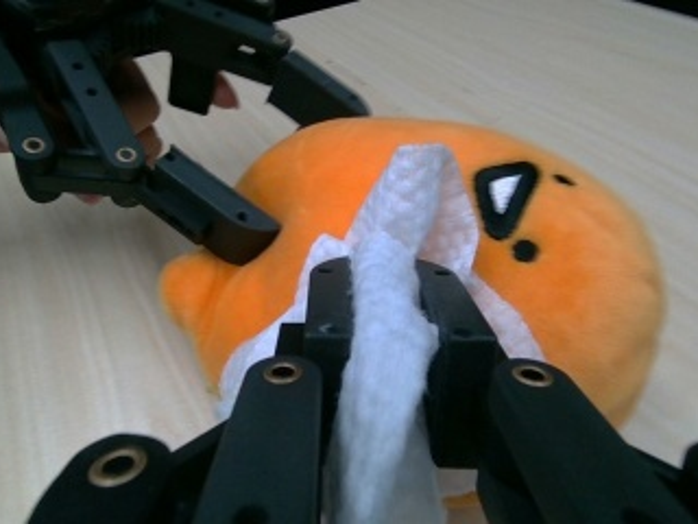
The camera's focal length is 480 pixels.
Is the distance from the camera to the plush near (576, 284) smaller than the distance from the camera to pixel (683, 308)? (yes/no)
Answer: Yes
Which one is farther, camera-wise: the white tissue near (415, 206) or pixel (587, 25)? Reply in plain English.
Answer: Looks like pixel (587, 25).
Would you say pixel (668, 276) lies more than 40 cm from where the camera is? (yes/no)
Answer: No
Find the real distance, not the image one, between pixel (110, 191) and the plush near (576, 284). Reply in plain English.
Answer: The distance is about 12.6 cm.
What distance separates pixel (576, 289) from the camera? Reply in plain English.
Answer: Pixel (576, 289) sits about 11.0 cm away.
